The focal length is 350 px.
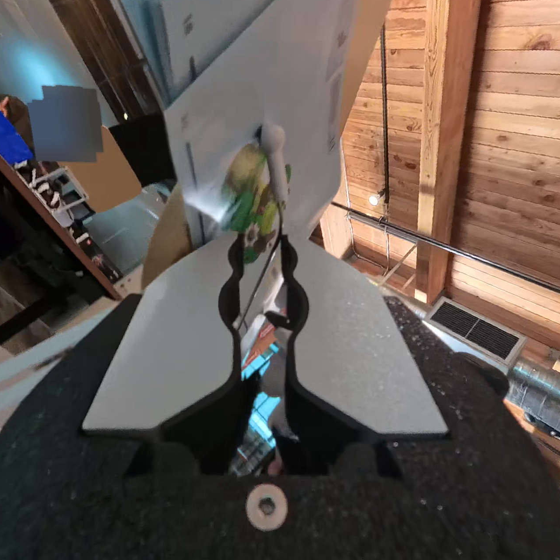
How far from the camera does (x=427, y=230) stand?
3091mm

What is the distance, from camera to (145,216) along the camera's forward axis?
13.247 ft

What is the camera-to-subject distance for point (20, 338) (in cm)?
290.3

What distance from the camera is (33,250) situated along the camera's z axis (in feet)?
4.523

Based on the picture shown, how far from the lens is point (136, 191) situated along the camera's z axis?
1.521m

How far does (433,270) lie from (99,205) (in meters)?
3.066

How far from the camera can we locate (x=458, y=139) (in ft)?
8.726

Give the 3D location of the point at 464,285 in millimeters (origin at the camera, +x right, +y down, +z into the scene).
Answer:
(1890, 26, 3771)

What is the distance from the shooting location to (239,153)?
0.109 m

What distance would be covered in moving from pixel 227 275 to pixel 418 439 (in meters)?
0.061

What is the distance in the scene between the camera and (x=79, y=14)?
2944 millimetres

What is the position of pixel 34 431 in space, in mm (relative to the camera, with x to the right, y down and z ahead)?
(-43, 26, 62)

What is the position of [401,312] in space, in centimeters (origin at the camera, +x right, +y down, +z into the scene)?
(3.0, 0.8, 9.2)

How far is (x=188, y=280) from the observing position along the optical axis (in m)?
0.099
